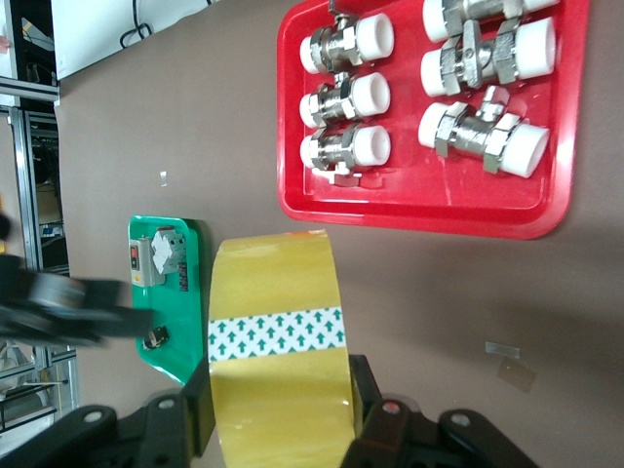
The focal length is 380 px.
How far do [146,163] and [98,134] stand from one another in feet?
0.869

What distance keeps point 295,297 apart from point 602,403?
1.068ft

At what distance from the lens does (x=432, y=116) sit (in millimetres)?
335

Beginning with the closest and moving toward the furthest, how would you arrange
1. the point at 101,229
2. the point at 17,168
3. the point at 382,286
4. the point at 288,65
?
the point at 382,286
the point at 288,65
the point at 101,229
the point at 17,168

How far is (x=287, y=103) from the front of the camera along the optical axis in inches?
18.92

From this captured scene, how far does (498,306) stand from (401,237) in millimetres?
120

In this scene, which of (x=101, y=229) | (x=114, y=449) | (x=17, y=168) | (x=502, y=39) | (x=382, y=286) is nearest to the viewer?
(x=114, y=449)

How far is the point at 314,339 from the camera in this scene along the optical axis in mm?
130

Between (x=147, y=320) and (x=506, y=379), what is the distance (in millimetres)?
334

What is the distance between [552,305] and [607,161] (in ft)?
0.417

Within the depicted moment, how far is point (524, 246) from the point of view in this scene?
339mm

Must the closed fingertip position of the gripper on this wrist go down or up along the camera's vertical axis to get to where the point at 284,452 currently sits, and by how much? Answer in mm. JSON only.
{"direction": "down", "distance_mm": 18}

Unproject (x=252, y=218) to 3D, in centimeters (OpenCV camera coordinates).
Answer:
(-9.6, -2.6, 58.4)

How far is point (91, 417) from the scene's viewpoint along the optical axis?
4.20 inches

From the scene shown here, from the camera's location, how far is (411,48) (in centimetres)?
38.6

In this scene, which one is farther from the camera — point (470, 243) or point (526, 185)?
point (470, 243)

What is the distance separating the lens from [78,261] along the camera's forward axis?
3.735ft

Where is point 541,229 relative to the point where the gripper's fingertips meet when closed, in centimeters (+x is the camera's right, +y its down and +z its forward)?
(19.5, -6.5, 13.9)

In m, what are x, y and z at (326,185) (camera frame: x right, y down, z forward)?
(0.015, -0.063, 0.481)

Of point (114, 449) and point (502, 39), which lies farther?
point (502, 39)

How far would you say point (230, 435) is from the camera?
5.19 inches

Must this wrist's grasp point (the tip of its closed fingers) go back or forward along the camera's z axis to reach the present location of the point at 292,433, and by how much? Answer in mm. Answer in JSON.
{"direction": "back", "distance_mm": 33}

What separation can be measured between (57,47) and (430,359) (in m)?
1.298

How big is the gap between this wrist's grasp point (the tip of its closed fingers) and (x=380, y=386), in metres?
0.331

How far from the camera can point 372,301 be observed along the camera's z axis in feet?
1.484

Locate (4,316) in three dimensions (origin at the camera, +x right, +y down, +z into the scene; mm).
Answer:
(-230, 60, 278)

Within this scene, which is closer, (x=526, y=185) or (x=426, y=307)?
(x=526, y=185)
